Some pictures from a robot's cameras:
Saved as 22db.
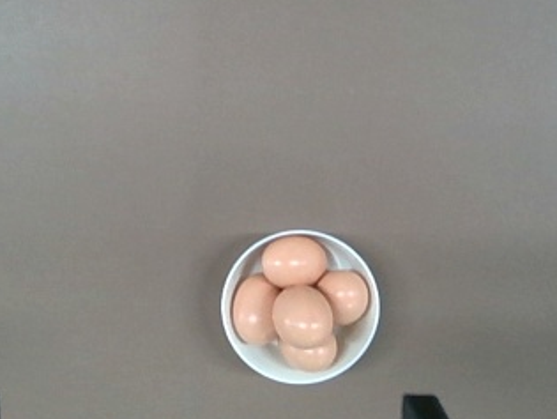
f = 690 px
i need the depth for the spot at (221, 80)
0.540 metres
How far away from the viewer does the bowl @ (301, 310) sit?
0.500 metres
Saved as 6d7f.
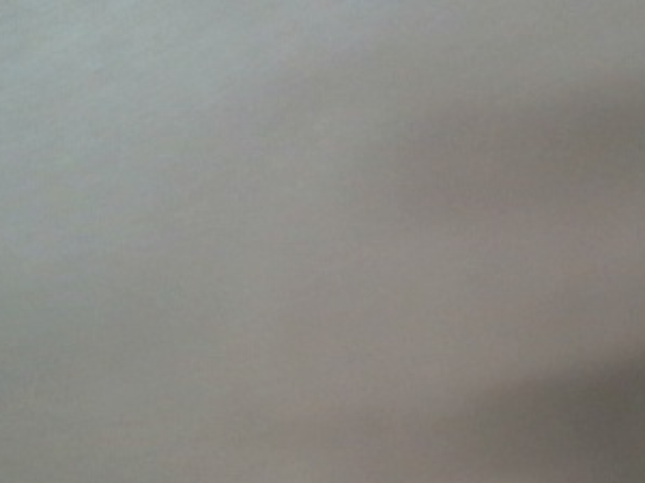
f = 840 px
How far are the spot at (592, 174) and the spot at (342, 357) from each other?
0.094 metres
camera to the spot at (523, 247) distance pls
0.244 metres
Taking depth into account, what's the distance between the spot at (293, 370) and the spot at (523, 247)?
0.082 metres
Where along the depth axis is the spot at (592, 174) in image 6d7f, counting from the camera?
0.236 metres
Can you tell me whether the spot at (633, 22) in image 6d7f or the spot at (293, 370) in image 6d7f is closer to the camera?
The spot at (633, 22) in image 6d7f
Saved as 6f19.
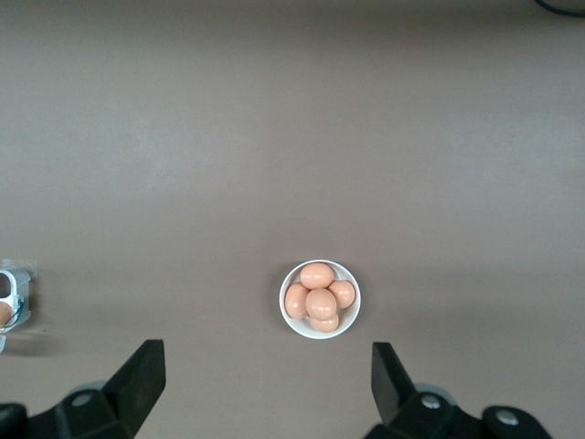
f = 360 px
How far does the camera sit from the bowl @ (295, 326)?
0.526 metres
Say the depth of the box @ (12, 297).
0.540 metres
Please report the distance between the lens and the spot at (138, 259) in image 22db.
0.561 metres
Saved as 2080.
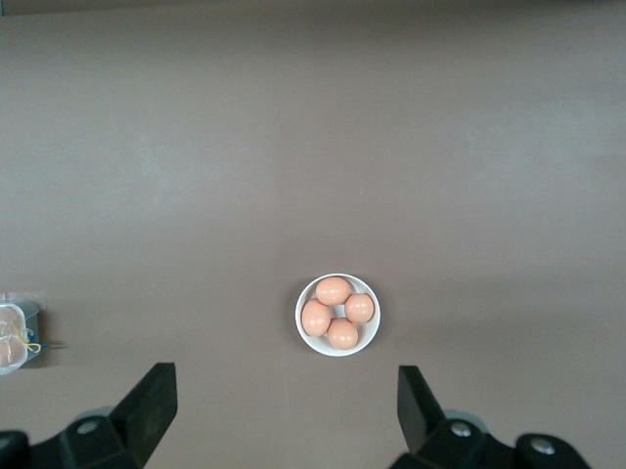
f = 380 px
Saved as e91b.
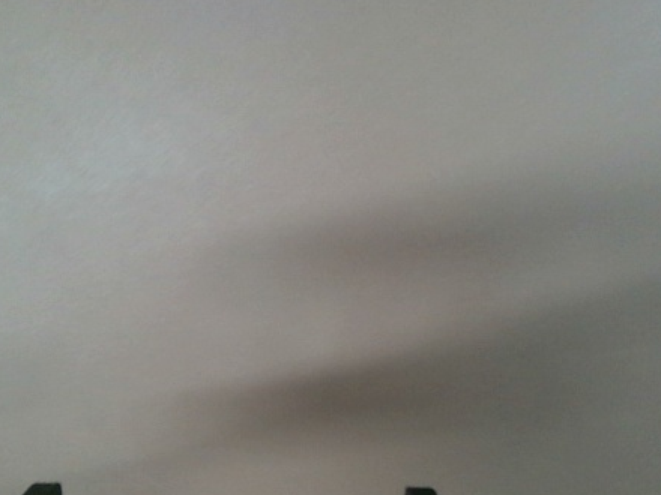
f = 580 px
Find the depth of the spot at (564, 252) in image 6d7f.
0.243 metres
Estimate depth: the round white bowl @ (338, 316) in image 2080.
0.554 metres
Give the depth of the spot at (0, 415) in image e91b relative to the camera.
0.252 metres
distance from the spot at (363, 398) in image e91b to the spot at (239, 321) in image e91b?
0.065 metres
